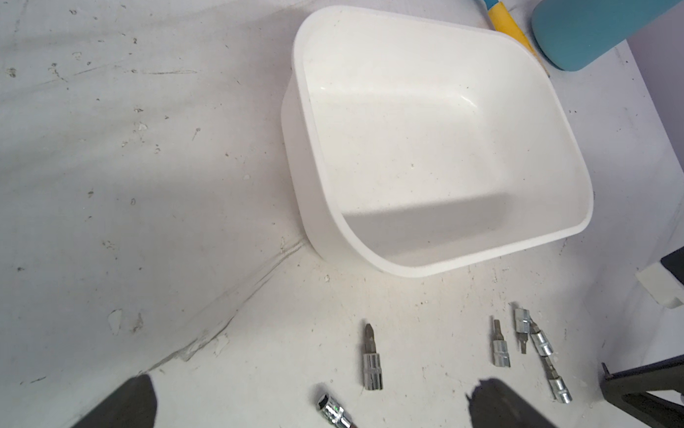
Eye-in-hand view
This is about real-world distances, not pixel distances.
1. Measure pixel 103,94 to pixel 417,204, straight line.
roughly 232 millimetres
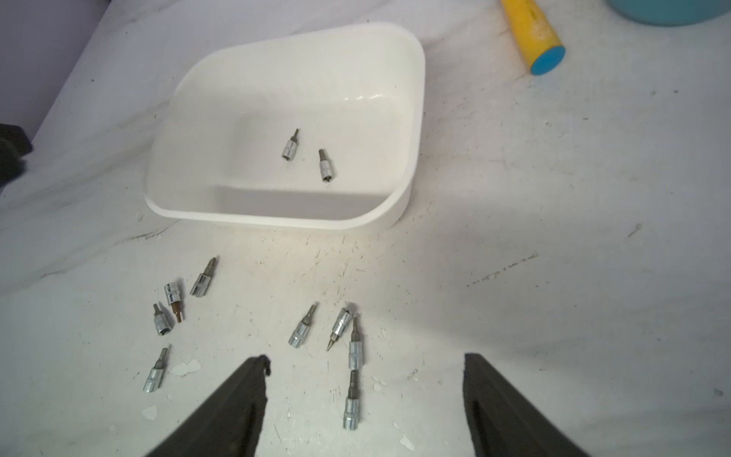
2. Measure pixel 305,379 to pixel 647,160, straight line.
roughly 300 millimetres
